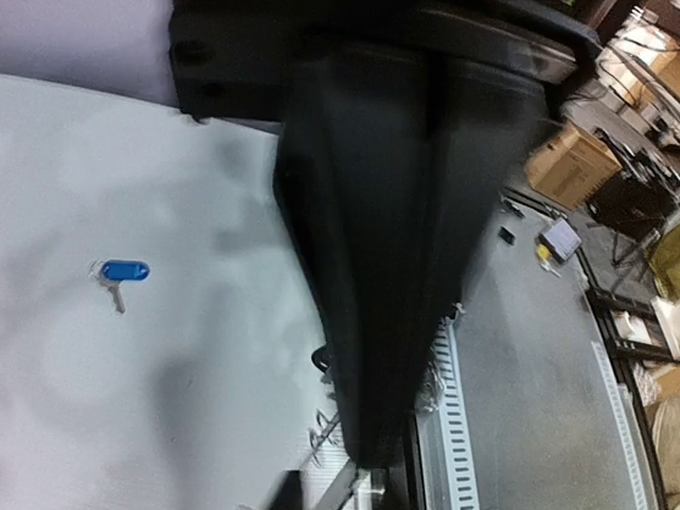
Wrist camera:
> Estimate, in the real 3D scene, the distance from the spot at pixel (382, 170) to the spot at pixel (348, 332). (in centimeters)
About 2.7 cm apart.
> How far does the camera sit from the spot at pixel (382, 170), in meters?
0.063 m.
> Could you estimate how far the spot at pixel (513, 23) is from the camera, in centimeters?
The spot at pixel (513, 23) sits about 7.5 cm away.
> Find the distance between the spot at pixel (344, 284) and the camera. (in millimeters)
Approximately 65 mm.
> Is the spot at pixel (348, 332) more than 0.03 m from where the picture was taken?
yes
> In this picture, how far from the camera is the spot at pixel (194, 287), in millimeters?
Depth: 410 mm.
